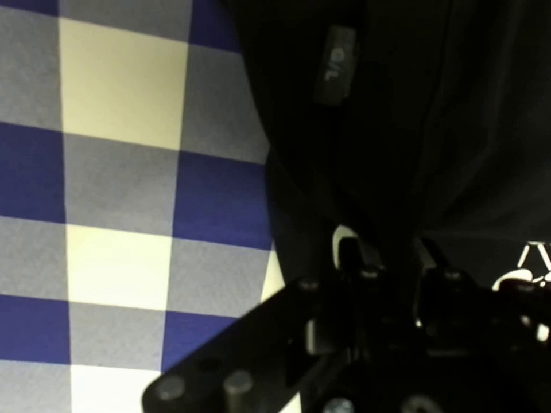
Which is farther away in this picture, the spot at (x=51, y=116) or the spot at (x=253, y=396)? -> The spot at (x=51, y=116).
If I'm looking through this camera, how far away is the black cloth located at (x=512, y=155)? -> 16.5 cm.
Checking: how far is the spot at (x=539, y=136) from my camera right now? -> 16.3 cm.
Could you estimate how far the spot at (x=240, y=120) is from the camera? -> 17.0 cm.
